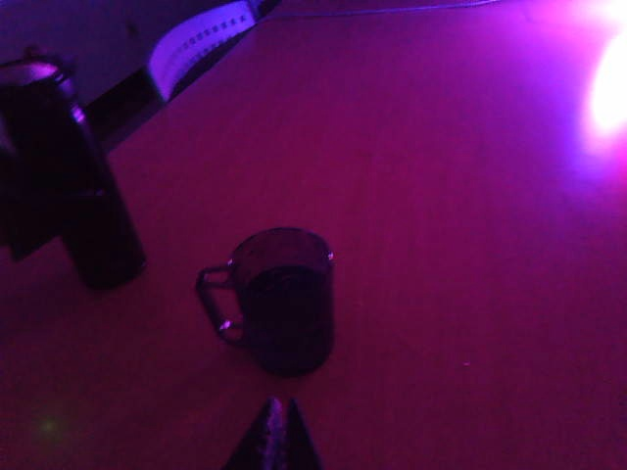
* **width across the cup @ [279, 269] (mm):** 105
* **camera-to-cup @ [279, 269] distance (mm):** 375
